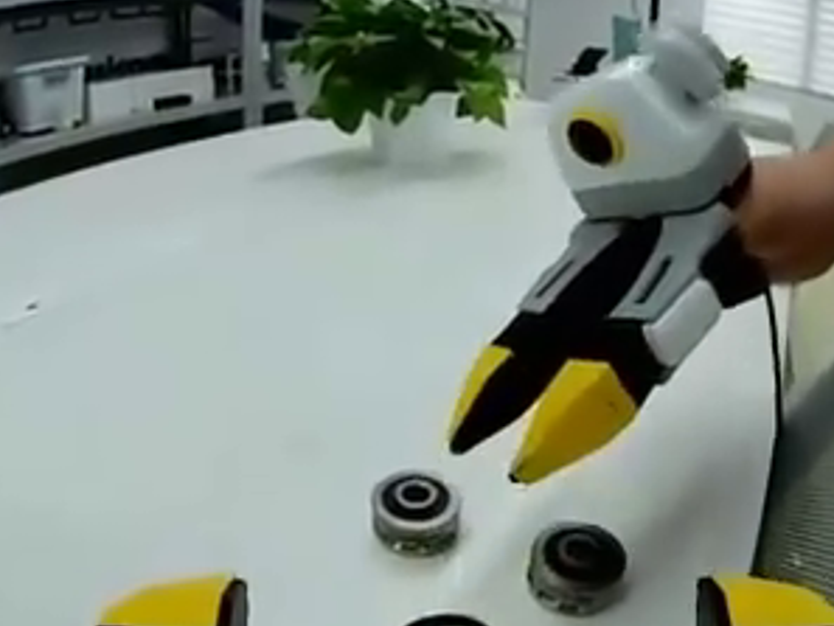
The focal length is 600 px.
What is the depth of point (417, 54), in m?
0.827
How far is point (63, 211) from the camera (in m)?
0.686
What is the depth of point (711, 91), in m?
0.222
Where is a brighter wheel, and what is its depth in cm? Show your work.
Position in the image: (414, 515)
Opposite edges: (372, 512), (459, 512)
Apparent span = 459 - 372 = 87 px
Actual span ≈ 3.9 cm
Depth = focal length · actual span / apparent span = 600 · 3.9 / 87 = 26.9 cm
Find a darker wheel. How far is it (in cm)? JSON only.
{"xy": [582, 568], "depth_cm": 23.2}
